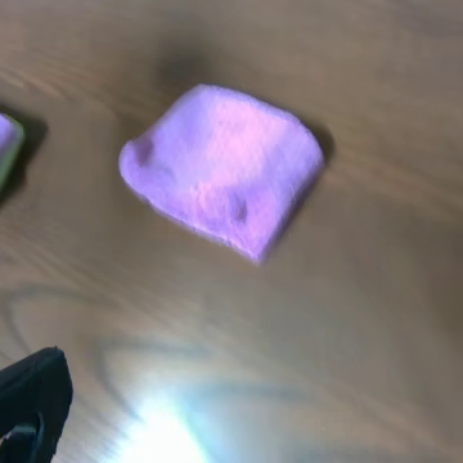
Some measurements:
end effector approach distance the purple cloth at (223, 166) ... 271 millimetres
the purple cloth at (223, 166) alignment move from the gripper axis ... 38 millimetres to the left, 27 millimetres down
